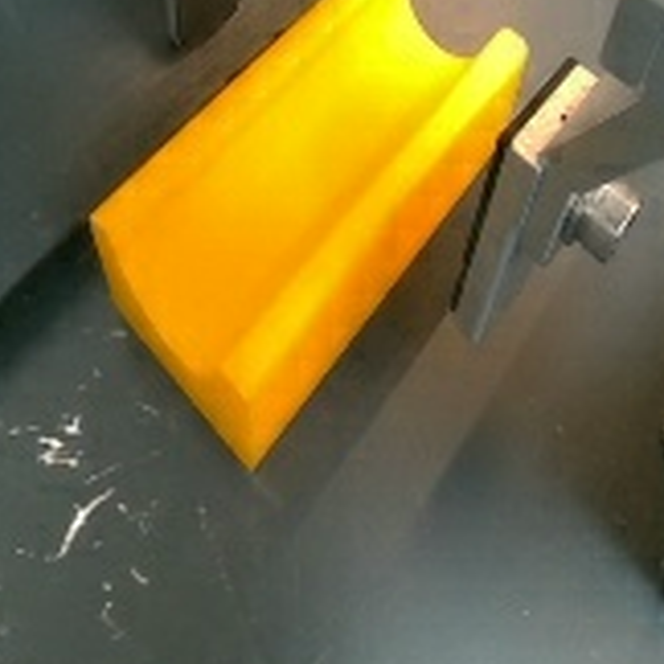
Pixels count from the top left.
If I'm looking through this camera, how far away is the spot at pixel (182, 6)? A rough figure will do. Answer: approx. 0.15 m
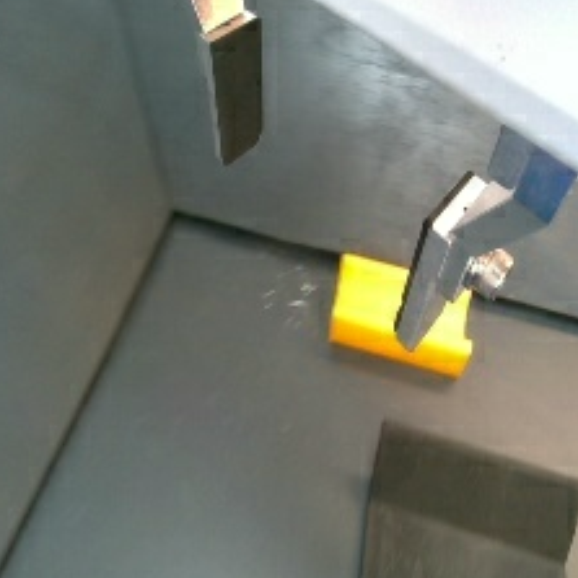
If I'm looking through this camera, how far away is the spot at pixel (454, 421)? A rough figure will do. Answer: approx. 0.29 m
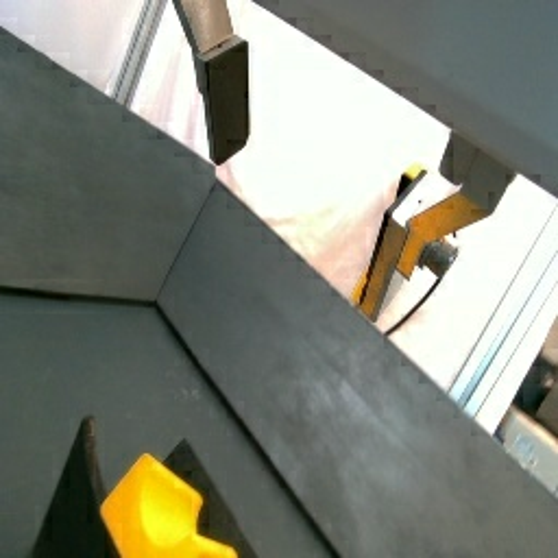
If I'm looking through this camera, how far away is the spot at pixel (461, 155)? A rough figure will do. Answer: approx. 0.09 m
